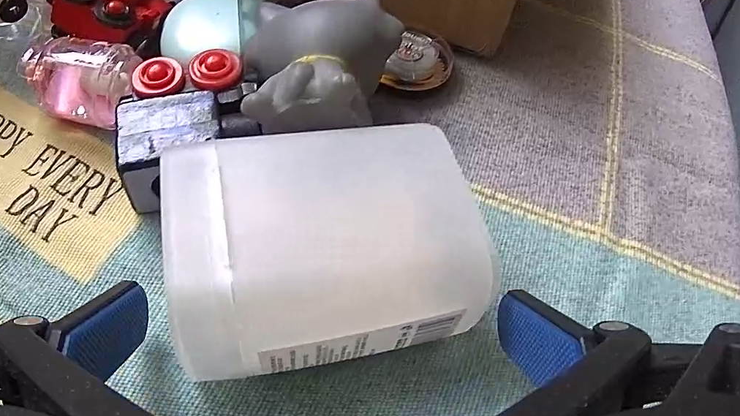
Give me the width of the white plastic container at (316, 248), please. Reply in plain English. It's about 3.3 inches across.
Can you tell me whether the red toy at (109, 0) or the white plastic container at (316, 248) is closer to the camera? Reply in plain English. the white plastic container
